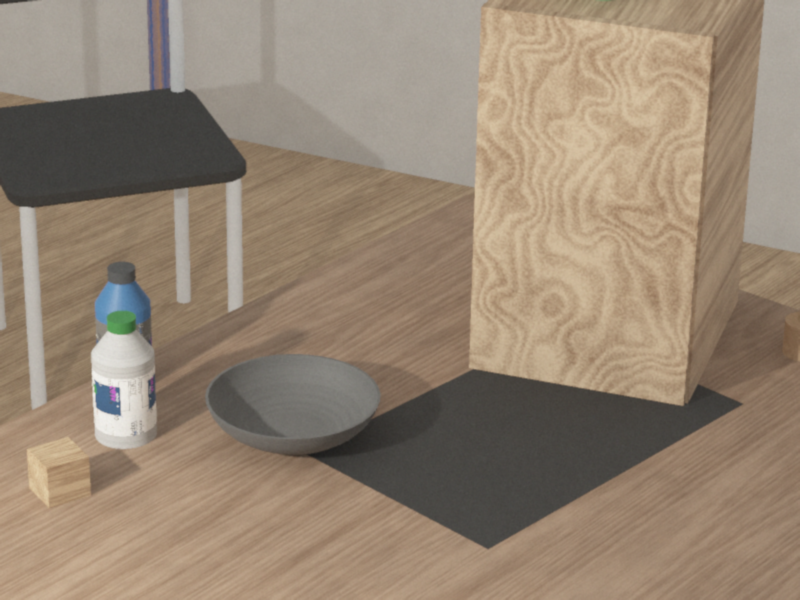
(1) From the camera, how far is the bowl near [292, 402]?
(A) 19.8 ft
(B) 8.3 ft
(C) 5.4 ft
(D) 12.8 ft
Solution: B
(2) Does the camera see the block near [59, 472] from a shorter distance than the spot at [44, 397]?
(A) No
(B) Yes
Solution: B
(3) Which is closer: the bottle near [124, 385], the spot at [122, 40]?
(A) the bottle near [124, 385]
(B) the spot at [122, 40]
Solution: A
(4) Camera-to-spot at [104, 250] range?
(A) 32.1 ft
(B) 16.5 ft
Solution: B
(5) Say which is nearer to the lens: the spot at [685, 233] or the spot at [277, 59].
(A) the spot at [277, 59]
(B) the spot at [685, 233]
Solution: B
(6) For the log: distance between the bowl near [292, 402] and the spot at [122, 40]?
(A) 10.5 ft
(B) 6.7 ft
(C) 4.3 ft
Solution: A
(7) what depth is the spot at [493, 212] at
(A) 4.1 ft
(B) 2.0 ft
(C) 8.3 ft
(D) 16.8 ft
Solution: C
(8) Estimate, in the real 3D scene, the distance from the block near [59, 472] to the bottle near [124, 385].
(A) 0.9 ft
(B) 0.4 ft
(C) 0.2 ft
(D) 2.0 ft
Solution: B
